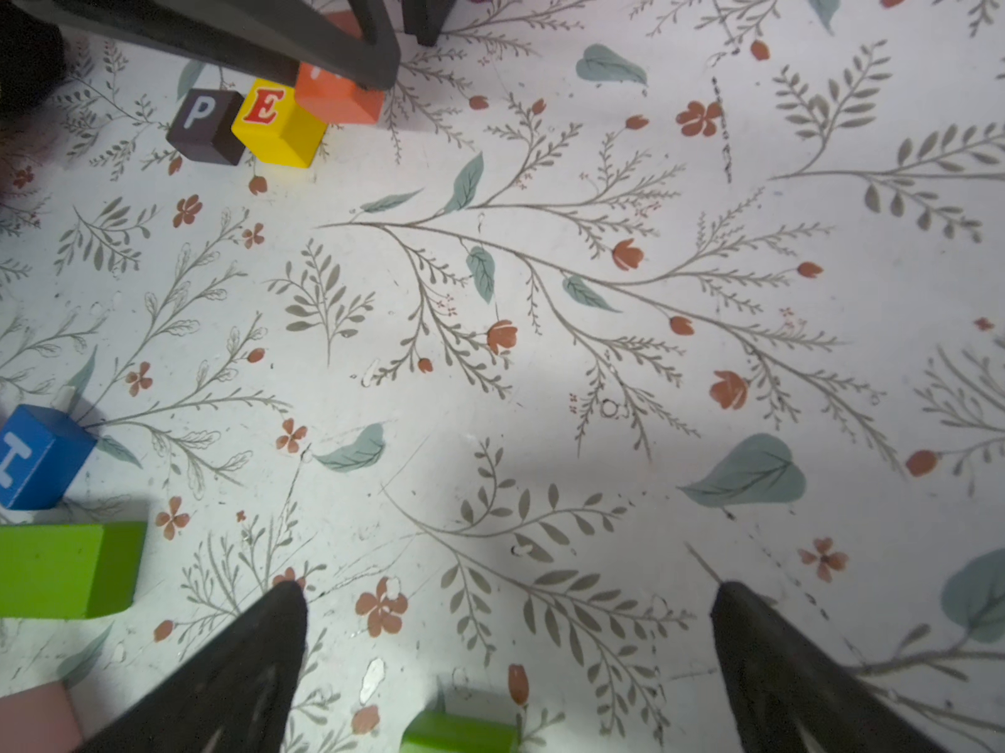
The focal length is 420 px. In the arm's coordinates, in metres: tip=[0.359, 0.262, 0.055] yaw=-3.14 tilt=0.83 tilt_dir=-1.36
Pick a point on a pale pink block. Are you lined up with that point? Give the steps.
Pale pink block: pixel (24, 723)
Where the gripper would land if lowered straight down: (539, 590)
Offset right in the picture ≈ -0.168 m
Offset up in the picture ≈ -0.041 m
Picture right, in the arm's axes = (cos(yaw), sin(yaw)) = (cos(-3.14), sin(-3.14)) = (-1.000, -0.002)
Picture up, in the arm's axes = (-sin(yaw), cos(yaw)) = (0.002, -1.000)
Move = offset right × picture right + offset up × picture up = -0.168 × (-1.000, -0.002) + (-0.041) × (0.002, -1.000) = (0.168, 0.041) m
New position = tip + move = (0.359, 0.262) + (0.168, 0.041) = (0.527, 0.303) m
Length of the move = √(0.168² + 0.041²) = 0.173 m
Lined up (within 0.02 m)? 0.173 ≥ 0.02, so no
